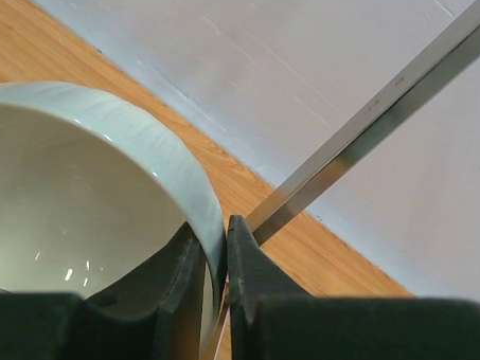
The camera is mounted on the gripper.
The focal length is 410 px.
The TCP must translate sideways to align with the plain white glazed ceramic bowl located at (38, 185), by 0.065 m to the left.
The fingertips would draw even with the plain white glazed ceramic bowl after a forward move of 0.010 m.
